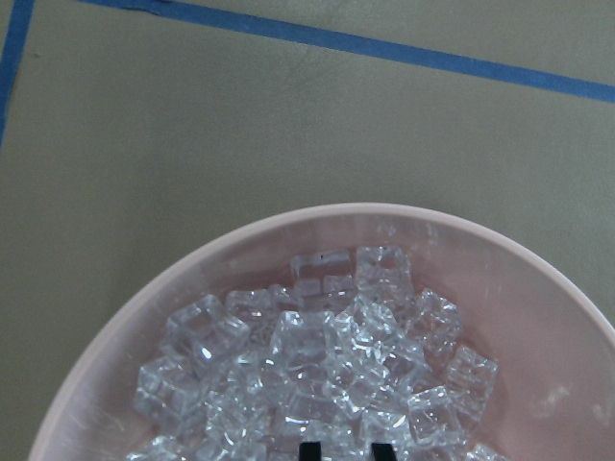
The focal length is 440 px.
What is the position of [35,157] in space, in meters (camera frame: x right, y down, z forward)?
(-0.139, -0.036, 0.225)

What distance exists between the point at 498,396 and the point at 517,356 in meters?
0.027

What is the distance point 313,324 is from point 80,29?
7.69 inches

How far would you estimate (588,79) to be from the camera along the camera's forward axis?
10.36 inches

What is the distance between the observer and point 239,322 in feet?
0.583

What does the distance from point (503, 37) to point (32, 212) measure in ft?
0.903

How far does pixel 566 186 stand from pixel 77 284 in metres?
0.272

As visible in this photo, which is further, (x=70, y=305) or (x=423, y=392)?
(x=70, y=305)

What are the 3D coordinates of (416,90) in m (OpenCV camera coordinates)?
(0.061, -0.078, 0.250)

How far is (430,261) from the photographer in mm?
172

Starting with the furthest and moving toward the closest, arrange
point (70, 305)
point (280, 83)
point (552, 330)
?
point (280, 83) → point (70, 305) → point (552, 330)

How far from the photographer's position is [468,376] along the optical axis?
0.653 feet

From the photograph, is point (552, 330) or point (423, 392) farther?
point (423, 392)

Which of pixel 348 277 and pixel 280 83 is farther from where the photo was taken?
pixel 280 83

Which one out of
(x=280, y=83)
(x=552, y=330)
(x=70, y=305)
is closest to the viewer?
(x=552, y=330)

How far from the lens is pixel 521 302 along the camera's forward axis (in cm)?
16.4

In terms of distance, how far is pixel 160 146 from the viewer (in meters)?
0.232

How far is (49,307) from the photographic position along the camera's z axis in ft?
0.722

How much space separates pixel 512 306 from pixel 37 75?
250 mm

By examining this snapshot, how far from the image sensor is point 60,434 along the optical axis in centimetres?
12.8

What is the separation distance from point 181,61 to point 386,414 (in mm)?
201

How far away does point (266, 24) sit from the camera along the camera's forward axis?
244 mm

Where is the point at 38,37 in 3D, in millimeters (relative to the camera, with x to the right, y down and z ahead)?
(-140, -99, 230)
